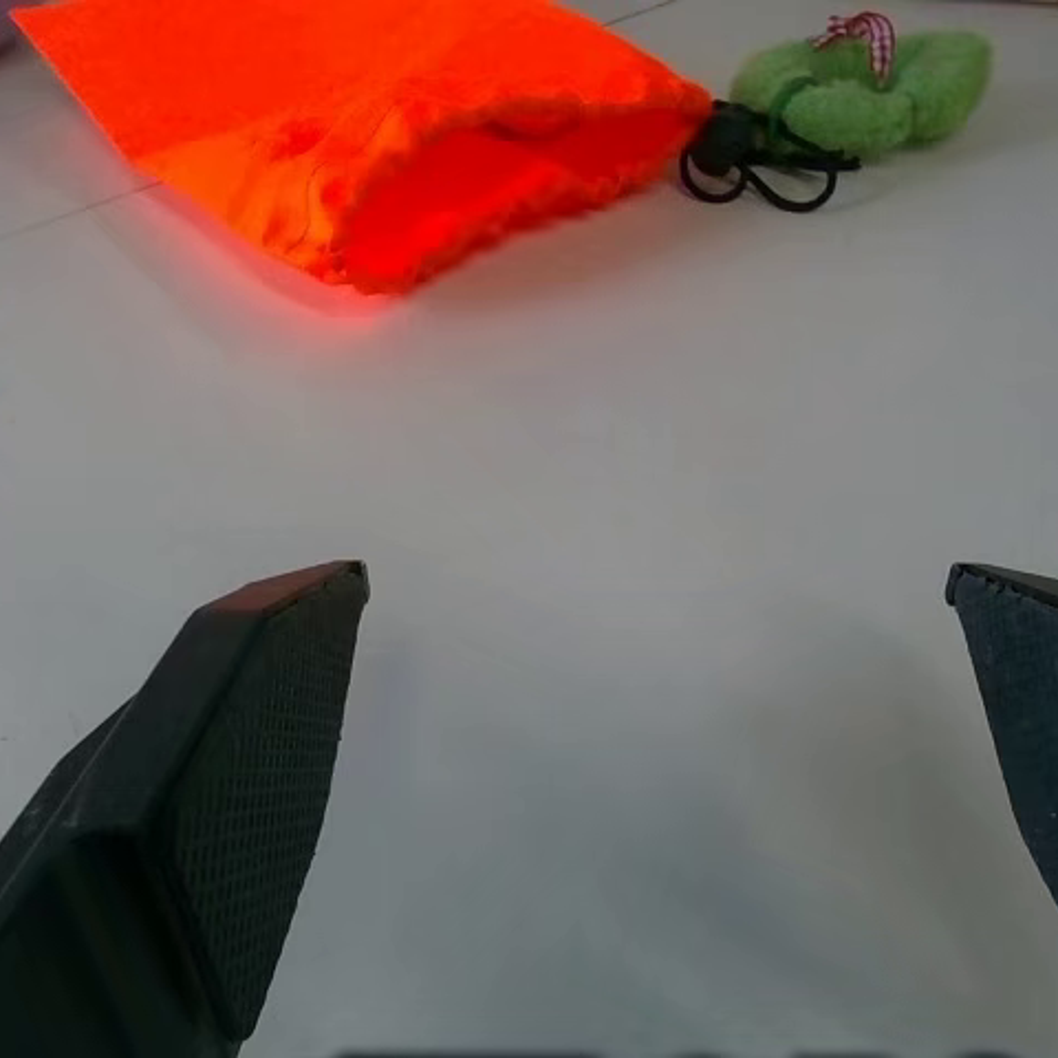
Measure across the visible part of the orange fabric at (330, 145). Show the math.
Real span ≈ 16.5 cm
Opposite edges: (117, 145), (682, 145)
Apparent span = 682 - 117 = 565 px
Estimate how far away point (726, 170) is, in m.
0.249
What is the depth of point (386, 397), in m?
0.193
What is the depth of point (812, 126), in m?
0.246
